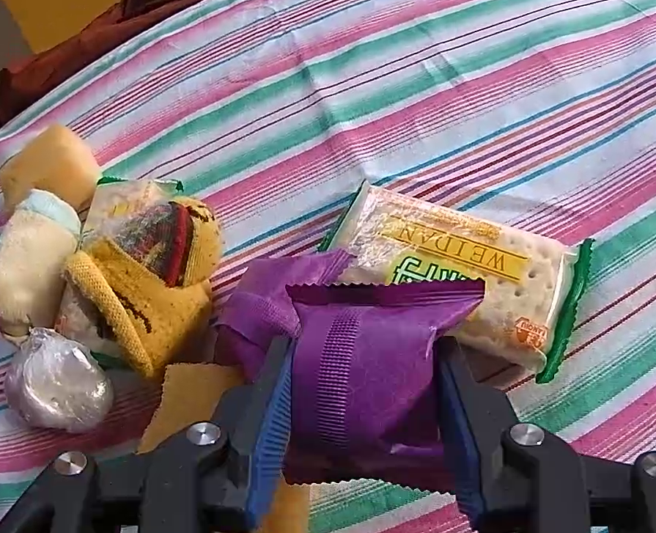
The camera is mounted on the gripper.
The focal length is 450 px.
Distance (the cloth located at column 520, row 69, the spot at column 286, row 418): 22 cm
purple snack packet position in the image: column 366, row 377
